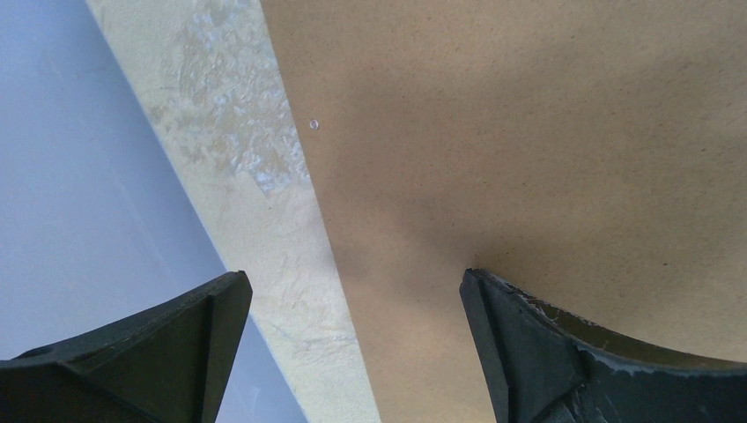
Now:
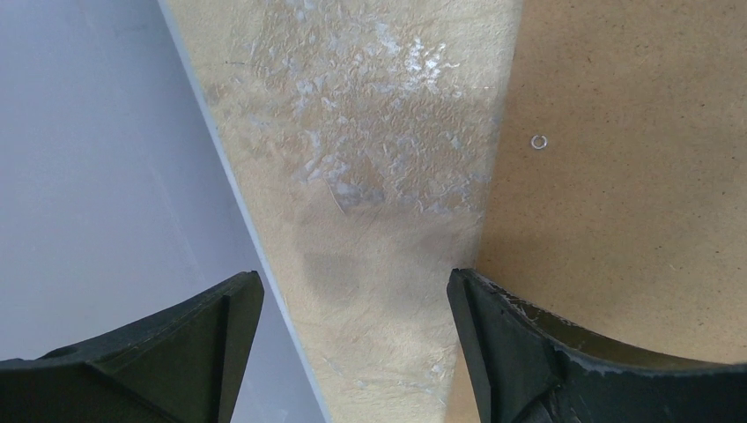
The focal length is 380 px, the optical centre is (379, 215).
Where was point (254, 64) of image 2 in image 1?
[181, 87]
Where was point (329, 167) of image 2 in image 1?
[249, 161]
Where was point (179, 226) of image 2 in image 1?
[144, 227]
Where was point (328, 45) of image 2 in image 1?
[231, 65]
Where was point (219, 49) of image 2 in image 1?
[155, 79]
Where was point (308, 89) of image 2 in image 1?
[223, 101]
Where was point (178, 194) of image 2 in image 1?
[141, 200]
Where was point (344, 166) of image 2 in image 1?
[259, 158]
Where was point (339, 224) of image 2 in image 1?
[264, 206]
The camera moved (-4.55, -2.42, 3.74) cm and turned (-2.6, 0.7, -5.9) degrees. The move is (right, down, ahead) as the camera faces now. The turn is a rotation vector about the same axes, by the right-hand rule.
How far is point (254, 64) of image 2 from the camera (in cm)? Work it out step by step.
In image 1: (181, 87)
Lens distortion: small
Without the rotation = (181, 87) rotated by (2.6, -0.7, 5.9) degrees = (187, 46)
Shift in x = 187 - 254 = -67 px
Pixels from centre = 187 - 379 = -192 px
Depth = (focal length · move right - pixels from centre · move ahead) / shift = (380 · (-4.55) - (-192) · 3.74) / (-67) = (-1729 - (-718.08)) / (-67) = -1010.92 / (-67) = 15.1 cm
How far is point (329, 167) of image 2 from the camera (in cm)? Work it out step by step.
In image 1: (249, 161)
Lens distortion: small
Without the rotation = (249, 161) rotated by (2.6, -0.7, 5.9) degrees = (250, 130)
Shift in x = 250 - 329 = -79 px
Pixels from centre = 250 - 379 = -129 px
Depth = (focal length · move right - pixels from centre · move ahead) / shift = (380 · (-4.55) - (-129) · 3.74) / (-79) = (-1729 - (-482.46)) / (-79) = -1246.54 / (-79) = 15.8 cm
